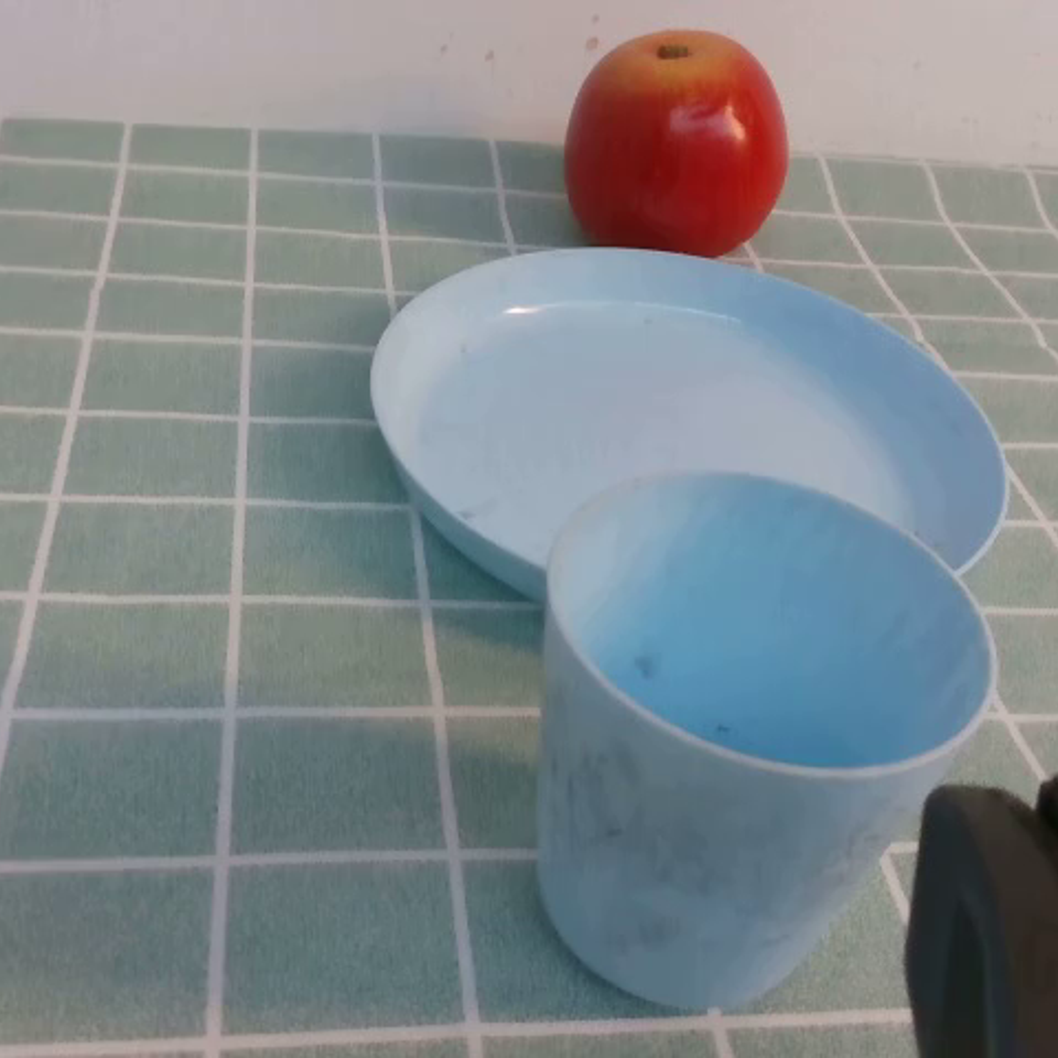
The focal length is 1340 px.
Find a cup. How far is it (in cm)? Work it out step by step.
Position in the image: (759, 728)
Edges: (756, 997), (774, 481)
Apparent span = sqrt((774 - 756)**2 + (997 - 481)**2) = 516 px
Real span ~ 10.3 cm
Depth = focal length * real span / apparent span = 1340 * 10.3 / 516 = 26.7 cm
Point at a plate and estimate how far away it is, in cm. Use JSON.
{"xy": [688, 386], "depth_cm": 44.3}
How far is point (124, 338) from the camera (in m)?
0.429
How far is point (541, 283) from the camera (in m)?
0.463
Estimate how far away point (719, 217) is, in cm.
48.4
